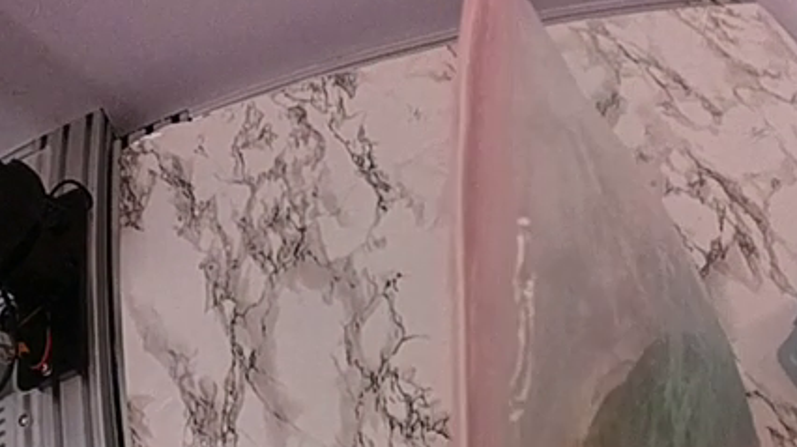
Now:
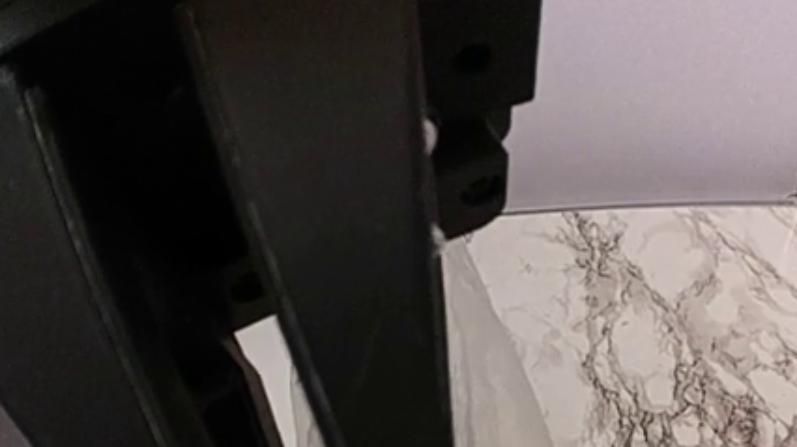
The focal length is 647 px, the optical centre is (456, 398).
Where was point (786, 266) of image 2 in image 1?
[695, 74]
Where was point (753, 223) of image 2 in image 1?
[656, 30]
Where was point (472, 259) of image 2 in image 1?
[358, 116]
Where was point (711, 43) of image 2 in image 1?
out of view
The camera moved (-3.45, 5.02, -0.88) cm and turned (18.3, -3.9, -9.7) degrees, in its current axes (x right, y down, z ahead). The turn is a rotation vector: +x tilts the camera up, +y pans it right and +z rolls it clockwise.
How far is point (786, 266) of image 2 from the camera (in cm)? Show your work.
In image 1: (695, 74)
Lens distortion: too large to triangulate
Depth ≈ 58.8 cm
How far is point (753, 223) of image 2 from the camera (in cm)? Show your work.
In image 1: (656, 30)
Lens distortion: too large to triangulate
Depth ≈ 63.6 cm
